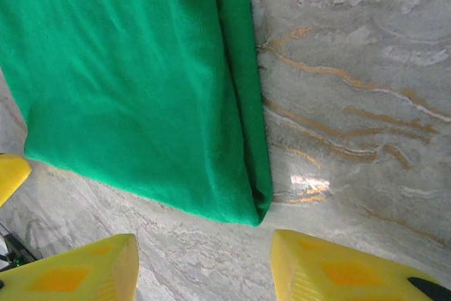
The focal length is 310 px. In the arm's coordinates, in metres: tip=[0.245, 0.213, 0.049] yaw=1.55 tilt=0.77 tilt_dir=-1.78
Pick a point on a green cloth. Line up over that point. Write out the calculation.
Green cloth: pixel (123, 39)
Going straight down, the gripper lands at: (255, 209)
Error right in the image ≈ -0.065 m
Error up in the image ≈ 0.059 m
Image right, in the arm's axes = (cos(yaw), sin(yaw)) = (cos(1.55), sin(1.55)) = (0.021, 1.000)
Image up, in the arm's axes = (-sin(yaw), cos(yaw)) = (-1.000, 0.021)
Move = error right × image right + error up × image up = -0.065 × (0.021, 1.000) + 0.059 × (-1.000, 0.021) = (-0.060, -0.064) m
New position = tip + move = (0.245, 0.213) + (-0.060, -0.064) = (0.185, 0.149) m
Length of the move = √((-0.060)² + (-0.064)²) = 0.088 m
Lined up to begin with (within 0.02 m)? 0.088 ≥ 0.02, so no
